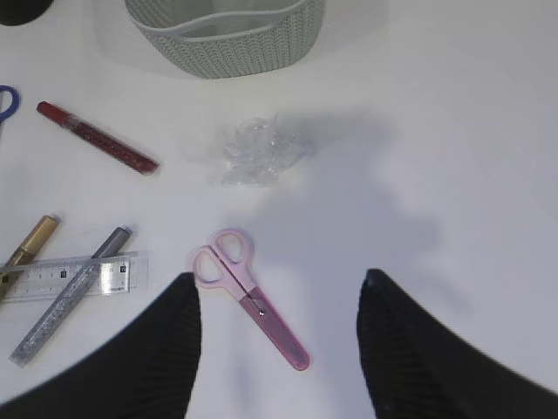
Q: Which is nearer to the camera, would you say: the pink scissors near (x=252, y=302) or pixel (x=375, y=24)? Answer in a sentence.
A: The nearer to the camera, of the pink scissors near (x=252, y=302) and pixel (x=375, y=24), is the pink scissors near (x=252, y=302).
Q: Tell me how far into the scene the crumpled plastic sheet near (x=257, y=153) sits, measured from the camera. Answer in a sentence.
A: Relative to the camera, the crumpled plastic sheet near (x=257, y=153) sits at a depth of 37.0 centimeters.
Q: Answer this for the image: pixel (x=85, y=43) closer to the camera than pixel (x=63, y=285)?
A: No.
